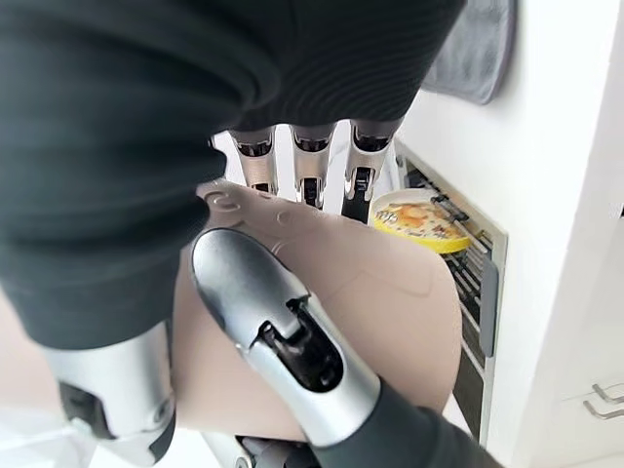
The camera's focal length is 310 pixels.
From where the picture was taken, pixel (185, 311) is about 0.10 m away.
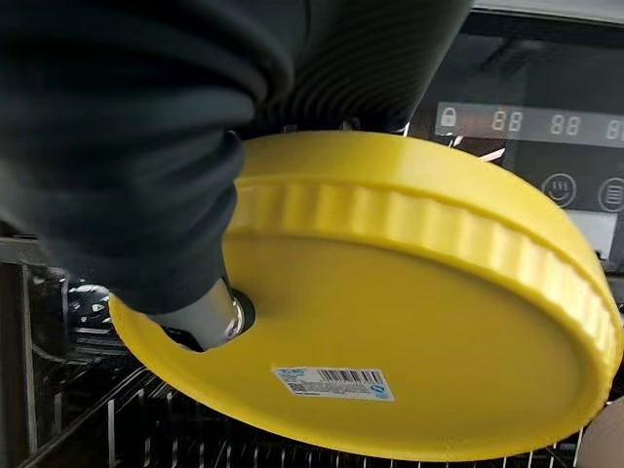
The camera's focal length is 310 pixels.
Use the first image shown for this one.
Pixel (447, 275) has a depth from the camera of 0.13 m.
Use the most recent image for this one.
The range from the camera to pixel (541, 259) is 0.08 m.
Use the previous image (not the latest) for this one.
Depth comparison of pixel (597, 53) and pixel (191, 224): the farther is pixel (597, 53).
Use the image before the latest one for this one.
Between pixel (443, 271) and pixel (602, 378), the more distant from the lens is pixel (602, 378).
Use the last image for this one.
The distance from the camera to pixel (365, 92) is 0.09 m.
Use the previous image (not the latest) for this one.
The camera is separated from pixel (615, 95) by 0.21 m.
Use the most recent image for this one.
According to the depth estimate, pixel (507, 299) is 0.10 m from the camera.
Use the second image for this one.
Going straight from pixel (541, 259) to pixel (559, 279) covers 0.01 m.
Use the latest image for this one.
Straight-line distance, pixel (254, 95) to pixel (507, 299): 0.09 m.
